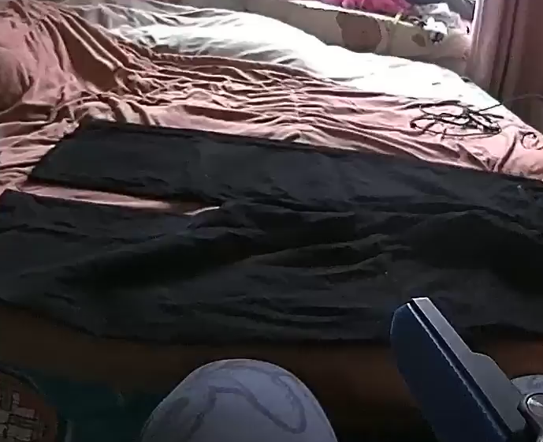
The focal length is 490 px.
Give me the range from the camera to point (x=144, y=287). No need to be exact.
Approx. 45 centimeters

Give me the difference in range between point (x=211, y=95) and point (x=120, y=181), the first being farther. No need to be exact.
Approx. 44 centimeters

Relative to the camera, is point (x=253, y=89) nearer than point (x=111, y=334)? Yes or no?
No

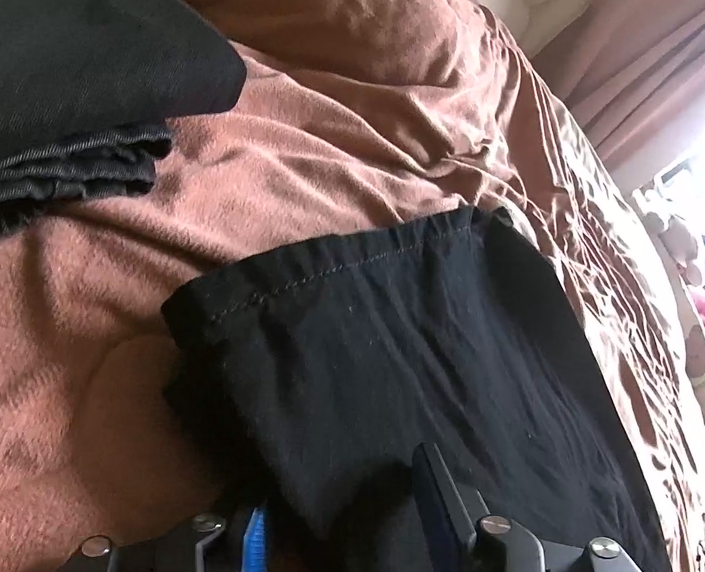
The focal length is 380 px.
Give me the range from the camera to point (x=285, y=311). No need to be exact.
Approx. 12 centimeters

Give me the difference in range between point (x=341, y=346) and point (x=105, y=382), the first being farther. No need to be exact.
Approx. 5 centimeters

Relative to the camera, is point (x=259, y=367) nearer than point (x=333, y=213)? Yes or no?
Yes

